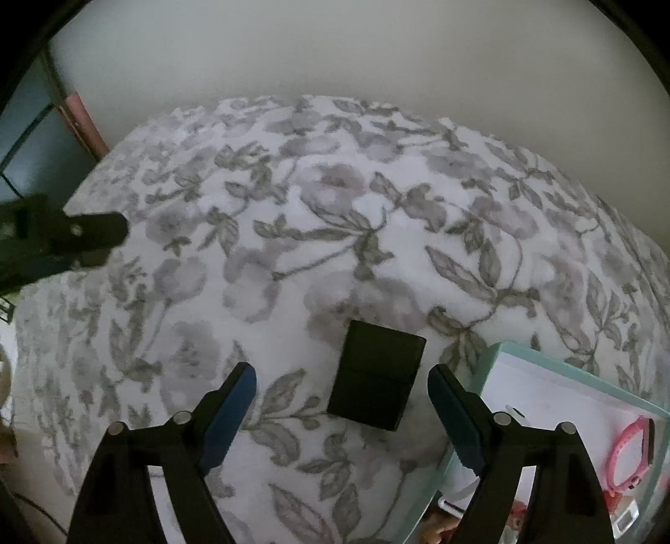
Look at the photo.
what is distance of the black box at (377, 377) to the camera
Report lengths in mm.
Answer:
About 121 mm from the camera.
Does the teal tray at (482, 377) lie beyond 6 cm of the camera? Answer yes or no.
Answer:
Yes
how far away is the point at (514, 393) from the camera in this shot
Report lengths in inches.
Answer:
Roughly 5.0 in.
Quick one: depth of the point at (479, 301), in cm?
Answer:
Around 15.6 cm.
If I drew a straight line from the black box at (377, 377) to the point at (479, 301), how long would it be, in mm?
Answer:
About 91 mm, straight-line.
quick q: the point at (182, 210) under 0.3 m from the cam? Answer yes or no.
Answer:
Yes
